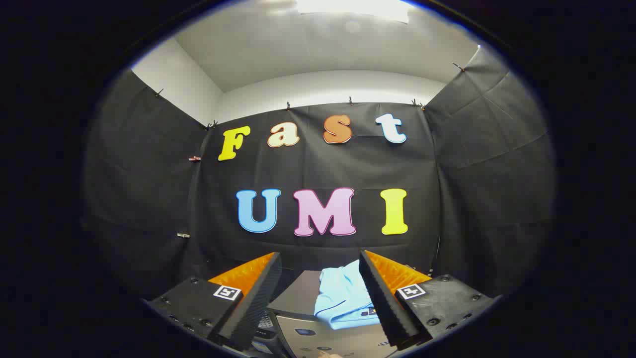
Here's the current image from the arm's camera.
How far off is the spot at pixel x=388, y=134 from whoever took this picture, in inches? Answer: About 38.2 inches
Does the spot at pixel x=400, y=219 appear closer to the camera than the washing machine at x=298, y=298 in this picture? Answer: No
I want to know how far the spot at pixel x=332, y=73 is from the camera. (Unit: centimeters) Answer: About 181.6 centimeters
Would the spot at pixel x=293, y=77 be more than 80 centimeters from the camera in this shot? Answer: Yes
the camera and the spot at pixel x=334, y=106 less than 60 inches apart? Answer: Yes
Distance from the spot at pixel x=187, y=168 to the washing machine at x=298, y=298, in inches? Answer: About 54.1 inches
